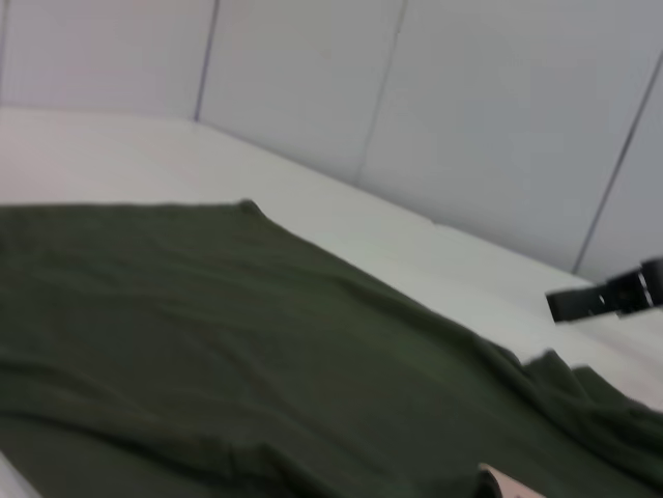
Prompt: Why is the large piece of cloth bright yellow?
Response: The large piece of cloth is not bright yellow; it is dark green.

Prompt: As seen in the photo, which lies farther from the camera: the shirt at 207,331 or the spot at 310,252?
Response: The spot at 310,252

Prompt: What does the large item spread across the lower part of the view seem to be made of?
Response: It seems to be made of soft fabric.

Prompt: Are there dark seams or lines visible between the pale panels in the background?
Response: Yes, dark lines separate the pale panels in the background.

